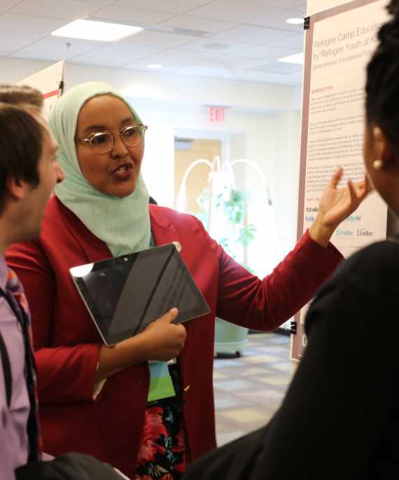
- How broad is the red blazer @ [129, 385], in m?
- around 0.557 metres
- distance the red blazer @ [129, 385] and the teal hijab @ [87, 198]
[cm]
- around 37.5 centimetres
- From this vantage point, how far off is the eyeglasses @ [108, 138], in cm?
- around 192.2 centimetres
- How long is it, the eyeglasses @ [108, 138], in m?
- around 0.137 metres
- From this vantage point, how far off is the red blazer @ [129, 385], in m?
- around 1.840 metres
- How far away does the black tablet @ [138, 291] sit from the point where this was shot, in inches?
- around 73.6 inches
